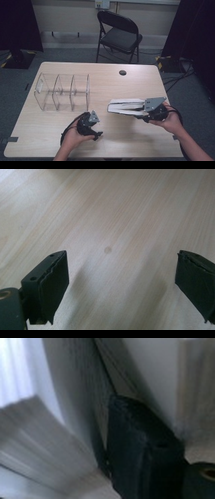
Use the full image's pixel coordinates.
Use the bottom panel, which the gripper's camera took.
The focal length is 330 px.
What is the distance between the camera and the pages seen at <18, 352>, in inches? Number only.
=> 2.1
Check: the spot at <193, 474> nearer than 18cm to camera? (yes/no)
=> yes
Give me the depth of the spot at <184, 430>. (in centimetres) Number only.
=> 8.4
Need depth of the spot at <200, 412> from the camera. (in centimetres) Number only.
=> 7.8
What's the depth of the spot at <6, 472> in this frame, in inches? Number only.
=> 2.8
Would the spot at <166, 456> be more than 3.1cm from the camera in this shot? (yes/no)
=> yes
